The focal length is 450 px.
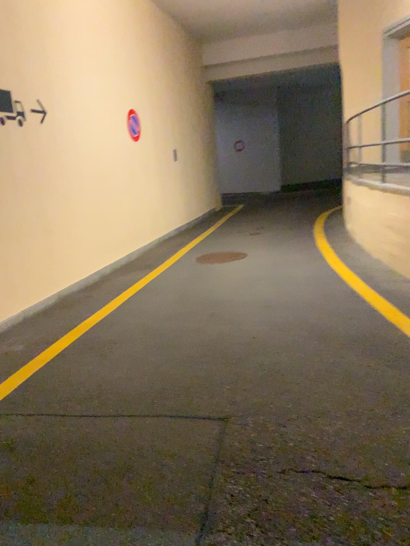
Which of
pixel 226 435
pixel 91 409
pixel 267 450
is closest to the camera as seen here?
pixel 267 450

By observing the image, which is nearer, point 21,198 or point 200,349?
point 200,349

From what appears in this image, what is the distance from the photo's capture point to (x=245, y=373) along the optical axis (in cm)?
299

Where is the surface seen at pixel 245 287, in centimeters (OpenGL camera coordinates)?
(44, -22, -481)

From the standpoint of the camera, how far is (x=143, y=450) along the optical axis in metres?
2.32

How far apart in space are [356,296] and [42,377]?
278 cm

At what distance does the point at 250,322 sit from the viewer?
153 inches

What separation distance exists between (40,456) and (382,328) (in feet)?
8.34

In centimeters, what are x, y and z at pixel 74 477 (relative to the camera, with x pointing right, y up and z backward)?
(-62, -101, -217)

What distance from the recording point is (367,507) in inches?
72.0

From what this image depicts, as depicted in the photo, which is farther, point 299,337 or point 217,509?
point 299,337

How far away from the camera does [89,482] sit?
2.13 meters

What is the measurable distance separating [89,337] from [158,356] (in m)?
0.80

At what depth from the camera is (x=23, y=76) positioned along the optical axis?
4.61m

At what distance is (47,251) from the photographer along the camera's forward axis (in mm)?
4758

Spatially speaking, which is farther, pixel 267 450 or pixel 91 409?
pixel 91 409

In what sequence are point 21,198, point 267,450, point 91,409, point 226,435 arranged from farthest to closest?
point 21,198 → point 91,409 → point 226,435 → point 267,450

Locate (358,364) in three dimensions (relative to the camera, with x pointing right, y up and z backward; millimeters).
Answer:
(1006, -637, -2949)

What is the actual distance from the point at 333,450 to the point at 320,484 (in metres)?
0.24

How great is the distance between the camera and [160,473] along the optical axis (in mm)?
2137

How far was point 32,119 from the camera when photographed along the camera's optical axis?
15.0ft

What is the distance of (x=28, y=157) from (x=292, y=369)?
335 centimetres

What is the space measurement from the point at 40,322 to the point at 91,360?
47.2 inches
